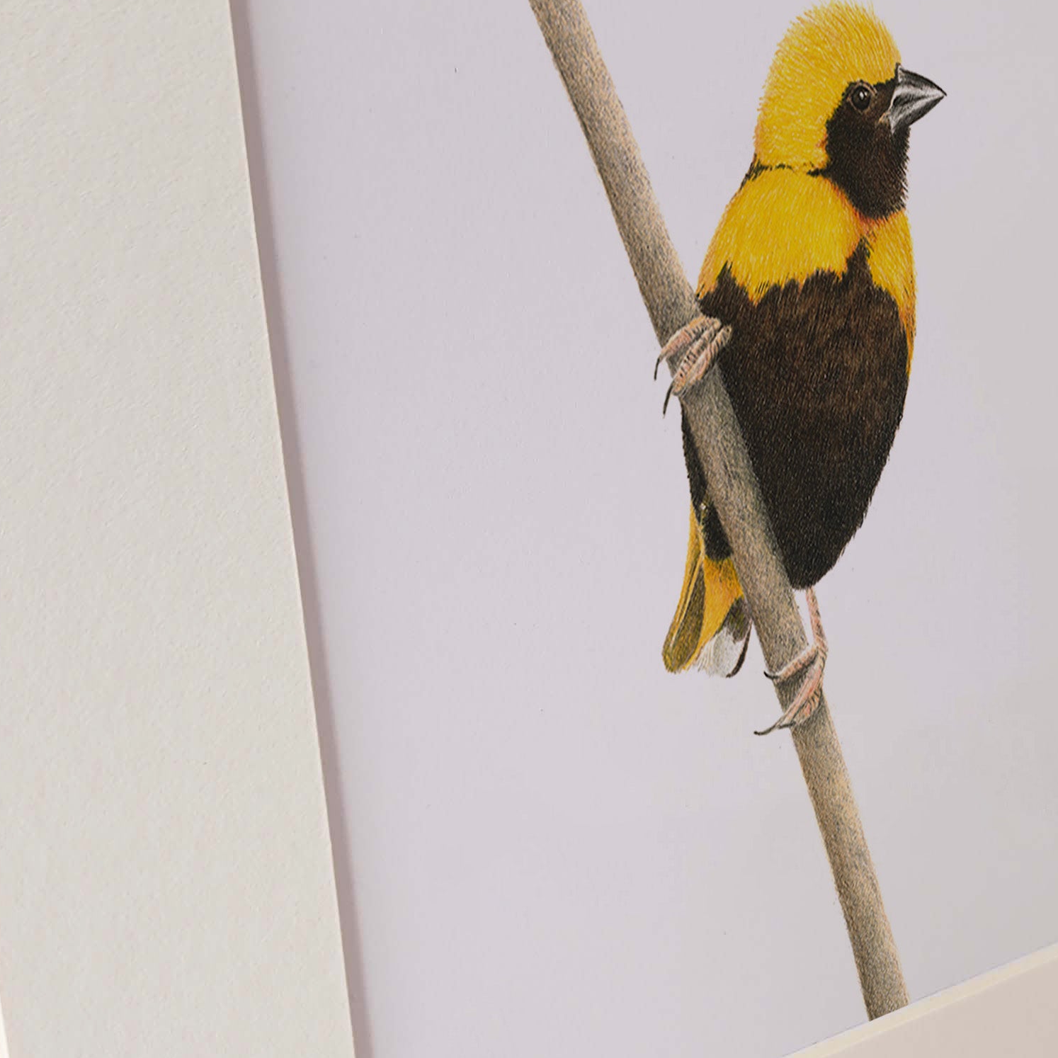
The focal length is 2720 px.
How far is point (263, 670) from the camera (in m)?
0.367
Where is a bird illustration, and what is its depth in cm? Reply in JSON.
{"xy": [804, 328], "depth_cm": 42.7}
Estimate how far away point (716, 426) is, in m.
0.417
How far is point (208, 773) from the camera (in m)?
0.364
